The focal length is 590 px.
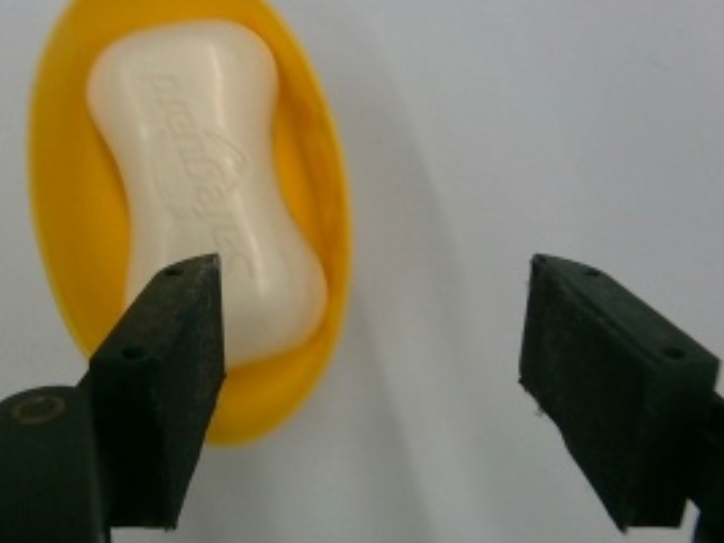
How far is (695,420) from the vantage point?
0.235 ft

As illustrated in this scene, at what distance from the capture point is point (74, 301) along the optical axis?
0.13 meters

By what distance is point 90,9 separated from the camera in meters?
0.14

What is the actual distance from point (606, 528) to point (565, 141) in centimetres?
13.2

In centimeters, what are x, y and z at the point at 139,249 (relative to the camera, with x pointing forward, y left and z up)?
(13.7, 5.3, 0.5)

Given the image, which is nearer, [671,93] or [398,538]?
[398,538]

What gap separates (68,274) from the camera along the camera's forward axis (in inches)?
5.22

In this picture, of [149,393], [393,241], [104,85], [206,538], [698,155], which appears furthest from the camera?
[698,155]

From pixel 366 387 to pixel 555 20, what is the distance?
15.6 cm

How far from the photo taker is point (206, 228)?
0.445 feet

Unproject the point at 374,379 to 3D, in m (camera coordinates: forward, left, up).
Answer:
(0.194, -0.004, -0.035)

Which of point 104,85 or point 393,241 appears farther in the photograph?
point 393,241

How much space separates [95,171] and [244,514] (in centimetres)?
11.2

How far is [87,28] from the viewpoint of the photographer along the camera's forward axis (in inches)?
5.64

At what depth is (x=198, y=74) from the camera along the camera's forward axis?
138mm

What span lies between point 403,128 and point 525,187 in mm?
48

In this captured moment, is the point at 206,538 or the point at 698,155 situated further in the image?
the point at 698,155

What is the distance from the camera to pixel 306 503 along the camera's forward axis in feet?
0.60

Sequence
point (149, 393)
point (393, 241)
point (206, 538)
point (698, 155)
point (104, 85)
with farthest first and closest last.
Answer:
point (698, 155)
point (393, 241)
point (206, 538)
point (104, 85)
point (149, 393)

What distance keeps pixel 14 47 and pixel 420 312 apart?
16.8 cm

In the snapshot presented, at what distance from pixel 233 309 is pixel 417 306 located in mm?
83

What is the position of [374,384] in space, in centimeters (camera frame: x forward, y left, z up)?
(19.3, -0.4, -3.7)

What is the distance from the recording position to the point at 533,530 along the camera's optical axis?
19.2 centimetres
